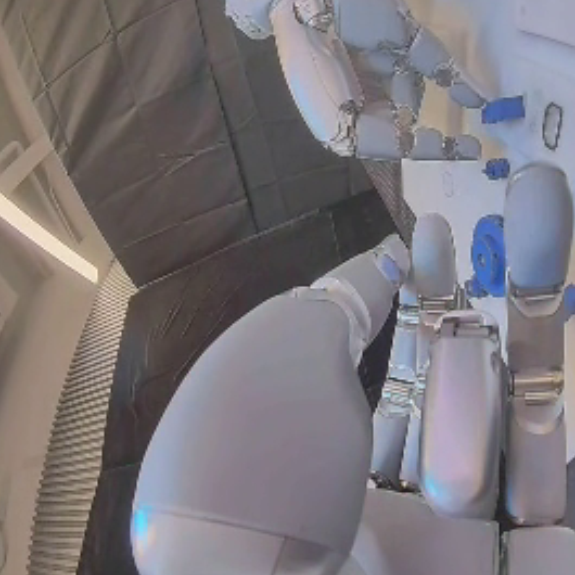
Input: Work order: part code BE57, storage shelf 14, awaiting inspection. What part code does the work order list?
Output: The work order lists part code BE57.
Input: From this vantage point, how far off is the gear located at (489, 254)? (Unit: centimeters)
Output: Estimated at 20.6cm.
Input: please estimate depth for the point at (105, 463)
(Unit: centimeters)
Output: I'd say 104.6cm.
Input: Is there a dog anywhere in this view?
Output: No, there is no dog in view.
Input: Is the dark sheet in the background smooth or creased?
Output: Creased
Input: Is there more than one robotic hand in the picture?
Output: Yes, a second robotic hand can be seen near the top.
